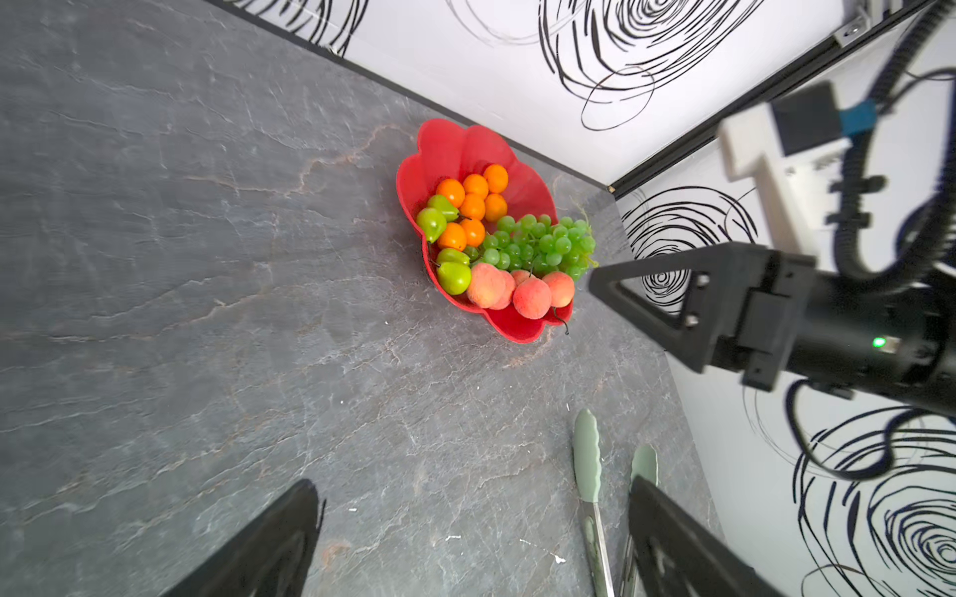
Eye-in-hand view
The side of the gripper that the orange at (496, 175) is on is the right.
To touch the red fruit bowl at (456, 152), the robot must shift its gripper 17 mm left, 59 mm up and 365 mm forward.
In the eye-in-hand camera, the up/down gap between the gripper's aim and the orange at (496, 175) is 34 mm up.
